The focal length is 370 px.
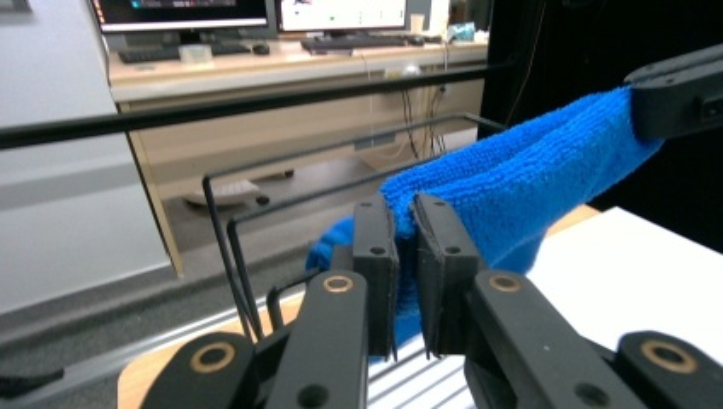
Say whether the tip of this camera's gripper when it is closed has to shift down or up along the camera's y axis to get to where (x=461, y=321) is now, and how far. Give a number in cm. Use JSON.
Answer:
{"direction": "down", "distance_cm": 1.8}

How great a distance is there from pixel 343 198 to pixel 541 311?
184.8 cm

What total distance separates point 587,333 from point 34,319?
1.559 m

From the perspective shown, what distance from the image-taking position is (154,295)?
129.9 cm

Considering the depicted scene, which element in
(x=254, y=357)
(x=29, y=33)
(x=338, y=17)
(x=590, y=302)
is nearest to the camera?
(x=254, y=357)

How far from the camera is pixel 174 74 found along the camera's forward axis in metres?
1.105

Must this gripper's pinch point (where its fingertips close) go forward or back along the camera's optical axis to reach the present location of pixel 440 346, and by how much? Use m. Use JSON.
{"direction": "back", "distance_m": 0.032}

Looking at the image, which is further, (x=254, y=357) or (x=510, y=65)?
(x=510, y=65)

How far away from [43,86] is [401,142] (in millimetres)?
1244

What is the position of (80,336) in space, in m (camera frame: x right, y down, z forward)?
(-0.880, 0.419, 1.153)

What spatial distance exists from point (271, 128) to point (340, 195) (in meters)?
0.649

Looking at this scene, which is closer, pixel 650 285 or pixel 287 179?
pixel 650 285

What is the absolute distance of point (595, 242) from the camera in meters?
0.583

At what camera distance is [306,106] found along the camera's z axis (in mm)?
1394

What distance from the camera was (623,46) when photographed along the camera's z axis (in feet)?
4.111

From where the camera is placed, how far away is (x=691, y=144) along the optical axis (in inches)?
45.03

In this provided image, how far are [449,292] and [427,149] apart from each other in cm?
174.8

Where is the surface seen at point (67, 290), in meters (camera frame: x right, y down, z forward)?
(-0.964, 0.286, 1.204)

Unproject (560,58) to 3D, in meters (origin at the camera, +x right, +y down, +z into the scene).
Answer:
(0.775, -0.563, 1.420)

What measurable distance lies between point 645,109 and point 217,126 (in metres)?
1.289

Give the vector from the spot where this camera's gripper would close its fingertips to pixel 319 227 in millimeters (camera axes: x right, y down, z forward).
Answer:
(-193, 100, 1558)

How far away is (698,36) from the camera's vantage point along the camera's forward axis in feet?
3.565

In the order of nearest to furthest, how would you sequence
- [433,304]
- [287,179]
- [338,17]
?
[433,304], [338,17], [287,179]

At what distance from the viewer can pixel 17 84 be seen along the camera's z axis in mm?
922

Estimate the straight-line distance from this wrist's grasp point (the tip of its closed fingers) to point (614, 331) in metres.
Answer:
0.455

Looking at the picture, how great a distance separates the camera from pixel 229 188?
5.755ft

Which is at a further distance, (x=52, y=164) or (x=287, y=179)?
(x=287, y=179)
